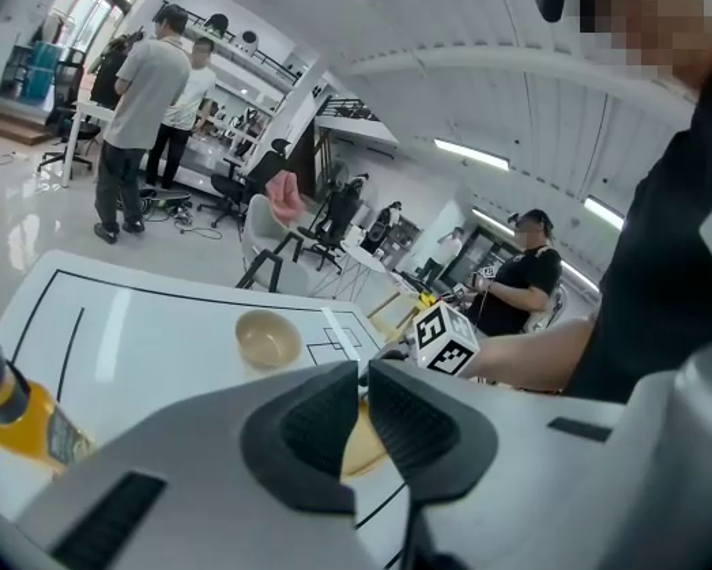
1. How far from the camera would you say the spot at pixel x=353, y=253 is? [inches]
65.2 inches
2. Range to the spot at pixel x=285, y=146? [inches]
80.7 inches
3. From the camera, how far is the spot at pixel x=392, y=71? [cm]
192.1 centimetres
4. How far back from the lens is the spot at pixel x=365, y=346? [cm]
55.8 centimetres
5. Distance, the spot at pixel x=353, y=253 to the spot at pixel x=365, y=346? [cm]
117.9 centimetres
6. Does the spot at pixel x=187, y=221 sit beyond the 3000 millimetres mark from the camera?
No
